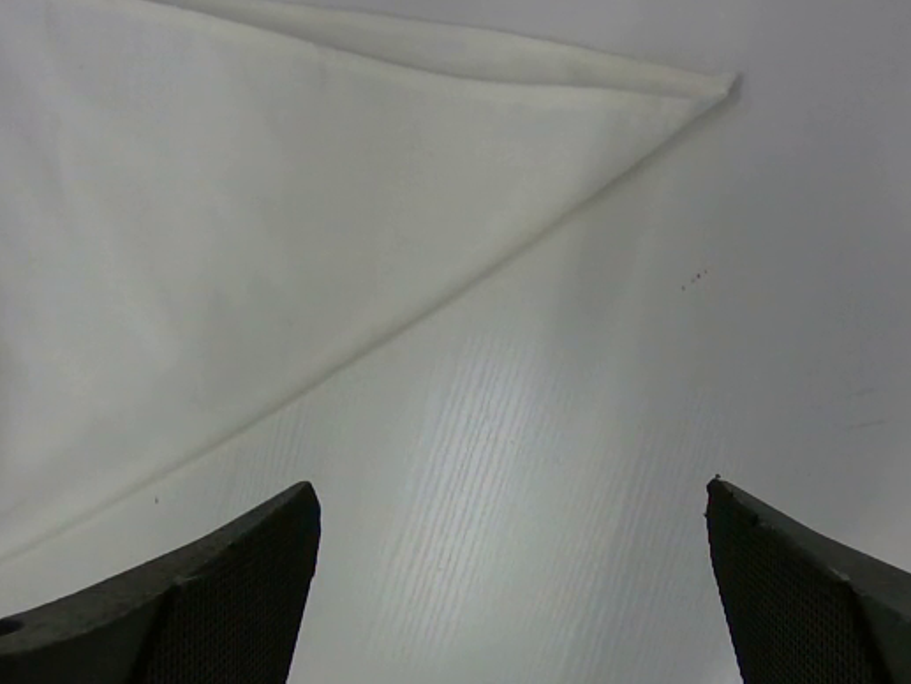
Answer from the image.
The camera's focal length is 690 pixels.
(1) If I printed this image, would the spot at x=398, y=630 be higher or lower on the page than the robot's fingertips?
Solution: Lower.
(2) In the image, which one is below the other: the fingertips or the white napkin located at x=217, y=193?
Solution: The fingertips.
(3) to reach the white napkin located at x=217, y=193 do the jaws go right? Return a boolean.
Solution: False
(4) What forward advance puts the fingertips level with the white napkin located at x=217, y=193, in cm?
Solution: 27.6 centimeters.
